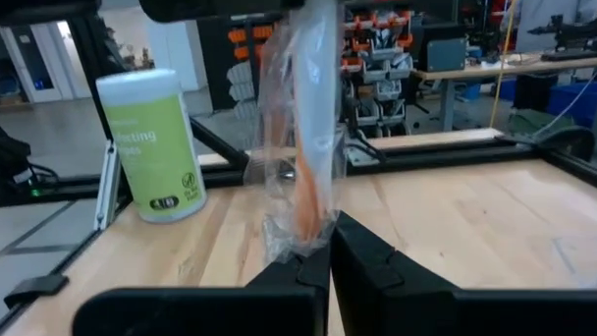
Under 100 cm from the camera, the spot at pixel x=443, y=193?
yes
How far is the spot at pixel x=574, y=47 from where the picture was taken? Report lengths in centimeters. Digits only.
208
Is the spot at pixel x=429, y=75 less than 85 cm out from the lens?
no
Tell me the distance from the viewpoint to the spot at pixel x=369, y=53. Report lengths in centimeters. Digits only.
196
